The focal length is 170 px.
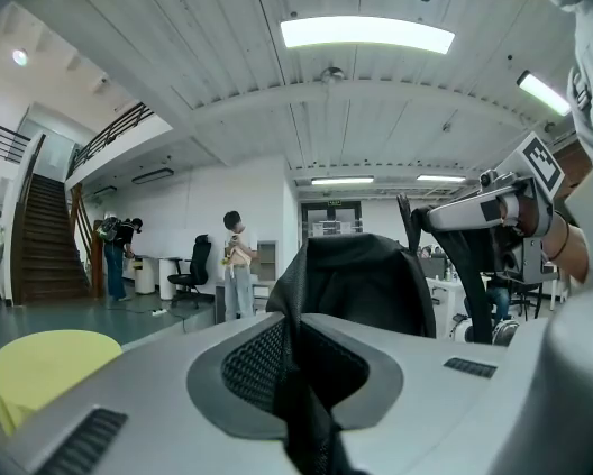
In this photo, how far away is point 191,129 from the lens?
1677 mm

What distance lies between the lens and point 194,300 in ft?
8.262

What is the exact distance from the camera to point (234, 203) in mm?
2810

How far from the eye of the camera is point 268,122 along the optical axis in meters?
2.034

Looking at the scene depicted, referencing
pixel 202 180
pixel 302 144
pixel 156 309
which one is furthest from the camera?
pixel 202 180

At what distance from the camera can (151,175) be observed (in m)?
2.503

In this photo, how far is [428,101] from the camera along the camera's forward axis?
1275mm

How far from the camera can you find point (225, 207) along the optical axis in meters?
2.831

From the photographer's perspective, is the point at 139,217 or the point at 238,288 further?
the point at 139,217

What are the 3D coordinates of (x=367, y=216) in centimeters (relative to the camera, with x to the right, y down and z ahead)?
(204.0, -59.9, 461.0)

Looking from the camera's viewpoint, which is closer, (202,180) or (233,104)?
(233,104)

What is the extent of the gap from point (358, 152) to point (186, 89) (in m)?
2.813

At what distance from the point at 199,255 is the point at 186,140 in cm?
192.9

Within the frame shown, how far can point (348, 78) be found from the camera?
4.296 ft

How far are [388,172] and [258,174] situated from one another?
269.8cm

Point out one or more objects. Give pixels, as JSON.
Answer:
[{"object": "black strap", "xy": [300, 402]}]

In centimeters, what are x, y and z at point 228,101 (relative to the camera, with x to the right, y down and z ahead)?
(-77.6, -154.8, 152.1)

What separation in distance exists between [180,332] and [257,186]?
2.426 m
